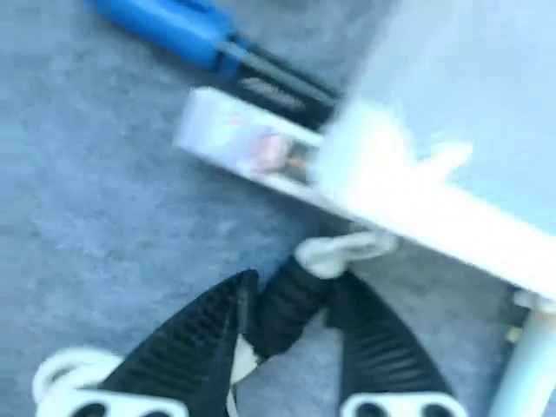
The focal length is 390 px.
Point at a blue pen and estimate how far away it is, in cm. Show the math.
Location: (194, 29)
Opposite edges: (203, 68), (231, 20)
Apparent size = sqrt((231 - 203)^2 + (68 - 20)^2) = 56 px
Physical size: about 1.3 cm
Depth = focal length * physical size / apparent size = 390 * 1.3 / 56 = 9.1 cm
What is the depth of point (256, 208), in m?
0.11
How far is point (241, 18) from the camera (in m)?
0.10
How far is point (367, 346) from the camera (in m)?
0.09
